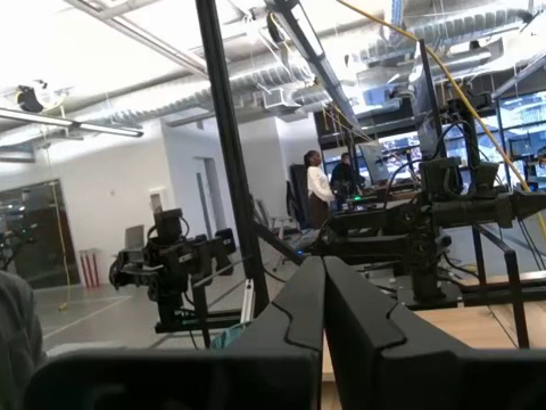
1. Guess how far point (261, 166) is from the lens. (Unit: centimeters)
509.1 cm
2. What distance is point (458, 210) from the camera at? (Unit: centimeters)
65.4 cm
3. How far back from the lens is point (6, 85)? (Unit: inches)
157.9 in
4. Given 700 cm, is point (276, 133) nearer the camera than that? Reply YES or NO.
YES
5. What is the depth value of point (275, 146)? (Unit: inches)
201.5 in
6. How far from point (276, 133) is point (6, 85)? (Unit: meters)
3.089 m
